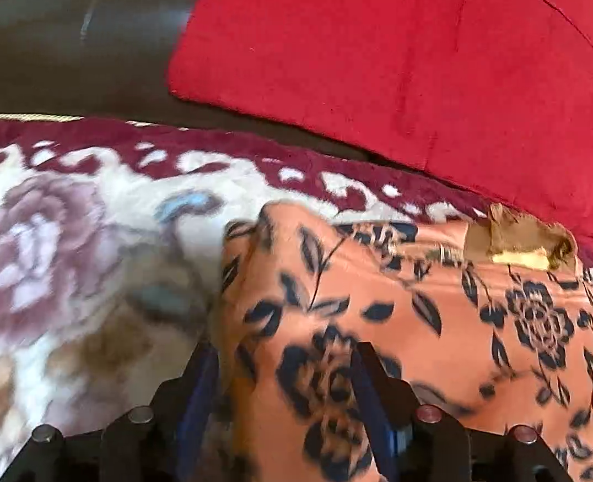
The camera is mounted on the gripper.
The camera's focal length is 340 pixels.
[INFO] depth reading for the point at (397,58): 29.2 centimetres
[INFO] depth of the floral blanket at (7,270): 15.0 centimetres
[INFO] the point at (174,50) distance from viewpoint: 25.5 centimetres
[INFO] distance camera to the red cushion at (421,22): 27.9 centimetres
